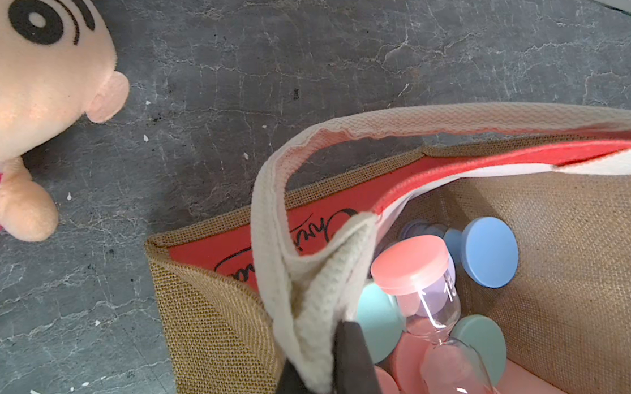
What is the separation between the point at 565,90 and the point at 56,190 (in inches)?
20.56

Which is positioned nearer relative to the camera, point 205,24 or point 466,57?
point 205,24

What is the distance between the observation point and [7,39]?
173 millimetres

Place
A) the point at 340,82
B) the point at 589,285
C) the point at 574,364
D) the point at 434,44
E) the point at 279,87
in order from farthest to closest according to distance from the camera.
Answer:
the point at 434,44 → the point at 340,82 → the point at 279,87 → the point at 574,364 → the point at 589,285

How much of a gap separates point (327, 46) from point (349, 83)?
3.6cm

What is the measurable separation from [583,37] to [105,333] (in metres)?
0.586

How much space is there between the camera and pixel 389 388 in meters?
0.232

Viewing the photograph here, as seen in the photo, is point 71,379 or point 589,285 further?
point 71,379

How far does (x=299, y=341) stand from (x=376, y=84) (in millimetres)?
294

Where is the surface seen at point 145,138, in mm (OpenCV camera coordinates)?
(-121, -41, 273)

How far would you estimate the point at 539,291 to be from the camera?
0.259 metres

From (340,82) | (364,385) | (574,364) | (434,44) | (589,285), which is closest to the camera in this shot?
(364,385)

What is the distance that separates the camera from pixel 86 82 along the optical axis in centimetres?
20.6

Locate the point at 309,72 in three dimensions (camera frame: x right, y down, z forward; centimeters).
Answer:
(-0.5, -10.2, 31.8)

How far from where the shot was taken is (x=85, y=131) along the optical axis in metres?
0.260

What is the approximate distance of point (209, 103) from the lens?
28.8 centimetres

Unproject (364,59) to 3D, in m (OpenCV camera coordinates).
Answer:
(0.046, -0.120, 0.337)

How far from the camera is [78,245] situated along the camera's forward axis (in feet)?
0.861

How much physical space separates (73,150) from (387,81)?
25.6 cm

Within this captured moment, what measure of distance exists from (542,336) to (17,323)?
1.100ft

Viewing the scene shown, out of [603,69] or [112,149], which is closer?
[112,149]

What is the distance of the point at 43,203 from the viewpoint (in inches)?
8.40

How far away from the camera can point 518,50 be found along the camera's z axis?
0.410 metres
